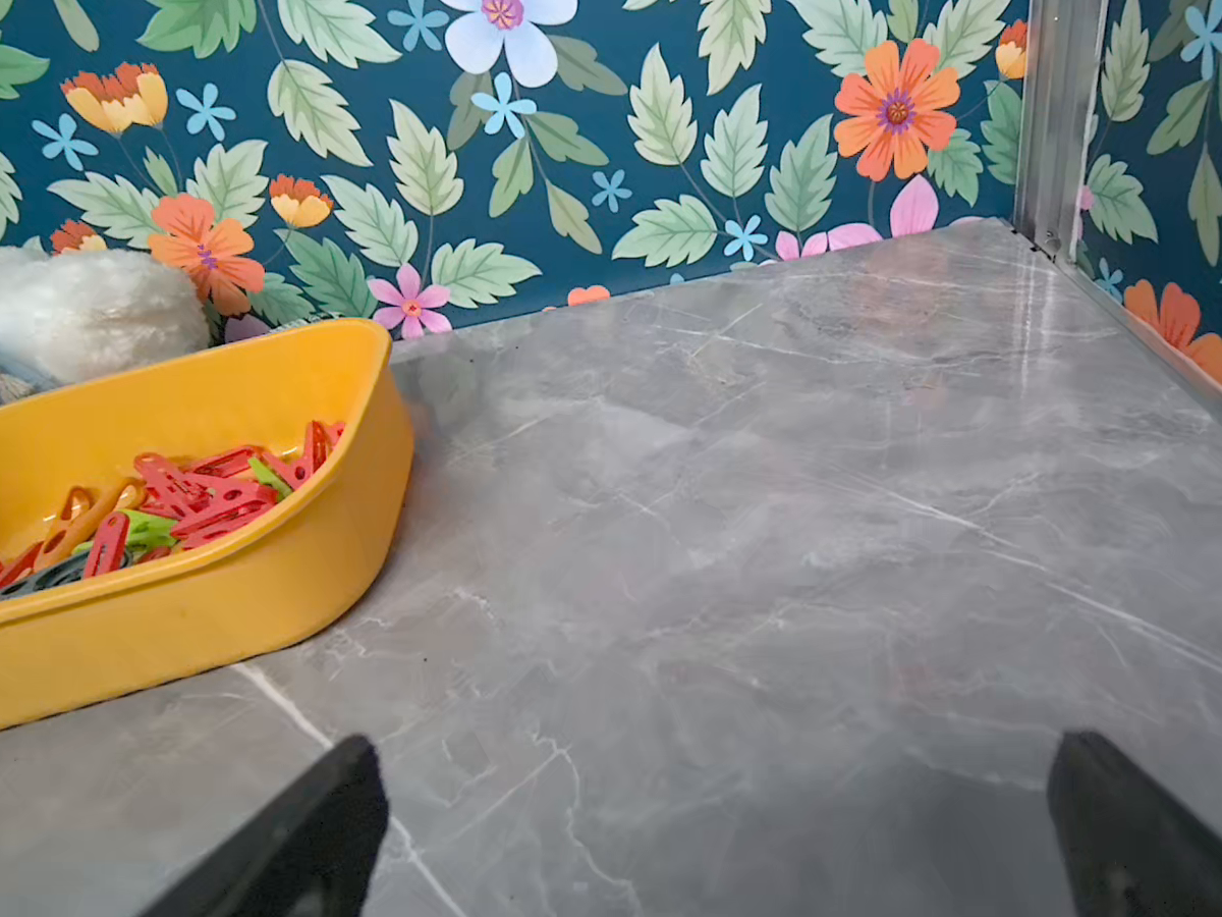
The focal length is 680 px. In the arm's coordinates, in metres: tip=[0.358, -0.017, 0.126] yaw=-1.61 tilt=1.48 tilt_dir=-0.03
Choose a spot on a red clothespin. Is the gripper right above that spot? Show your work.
Red clothespin: pixel (110, 543)
Going straight down, the gripper lands: below the image
Gap right in the image: about -0.294 m
Gap up in the image: about 0.178 m
Image right, in the arm's axes = (cos(yaw), sin(yaw)) = (cos(-1.61), sin(-1.61)) = (-0.039, -0.999)
Image up, in the arm's axes = (-sin(yaw), cos(yaw)) = (0.999, -0.039)
Move = gap right * image right + gap up * image up = -0.294 * (-0.039, -0.999) + 0.178 * (0.999, -0.039) = (0.189, 0.287) m
Target = tip + move = (0.358, -0.017) + (0.189, 0.287) = (0.547, 0.270) m
Length of the move = sqrt(0.189^2 + 0.287^2) = 0.344 m
Lined up (within 0.02 m)? 0.344 >= 0.02, so no
